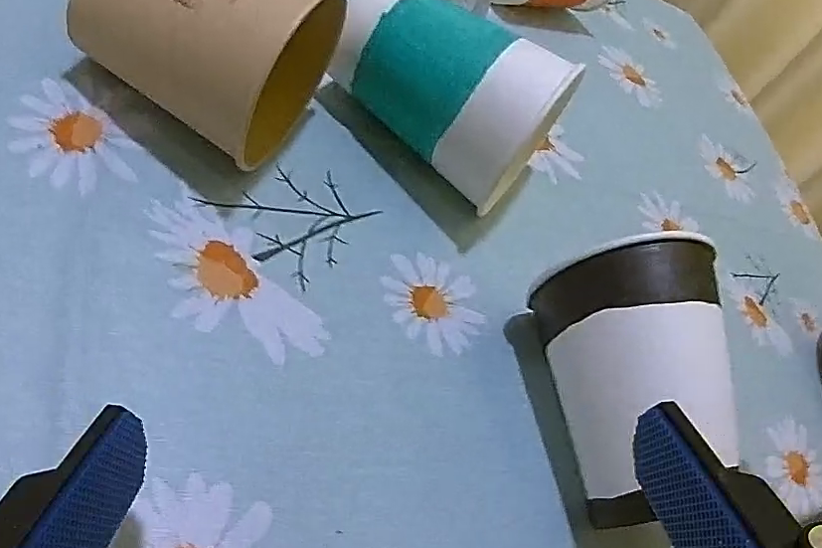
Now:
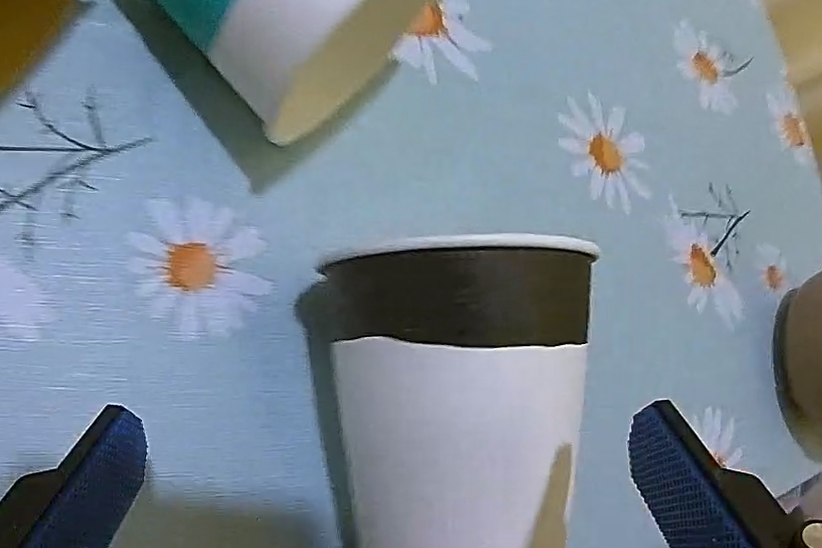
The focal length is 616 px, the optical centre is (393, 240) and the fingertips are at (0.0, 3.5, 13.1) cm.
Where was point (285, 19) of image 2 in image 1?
[497, 121]
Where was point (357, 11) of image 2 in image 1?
[550, 112]
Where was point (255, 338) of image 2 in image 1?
[481, 354]
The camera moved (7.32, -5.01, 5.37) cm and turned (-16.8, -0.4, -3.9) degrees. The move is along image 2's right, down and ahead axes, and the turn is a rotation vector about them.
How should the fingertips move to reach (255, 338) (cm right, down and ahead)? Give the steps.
In image 1: (481, 354)
Lens distortion: small
Without the rotation = (481, 354) rotated by (16.8, 0.4, 3.9) degrees = (483, 178)
Shift in x = 483 - 255 = 228 px
Pixels from centre = 483 - 393 = 90 px
Depth = (focal length × move right - pixels from centre × move ahead) / shift = (616 × 7.32 - 90 × 5.37) / 228 = (4509.12 - 483.3) / 228 = 4025.82 / 228 = 17.7 cm
Right of the camera = (x - centre x) × depth / focal length = (255 - 393) × 17.7 / 616 = -4.0 cm
Down from the camera = (y - centre y) × depth / focal length = (338 - 240) × 17.7 / 616 = 2.8 cm
From the fingertips = (right, down, depth) - fingertips = (-4.0, 2.8, 17.7) - (0.0, 3.5, 13.1) = (-4.0, -0.7, 4.6) cm
Would closing now pinch that exact spot? no
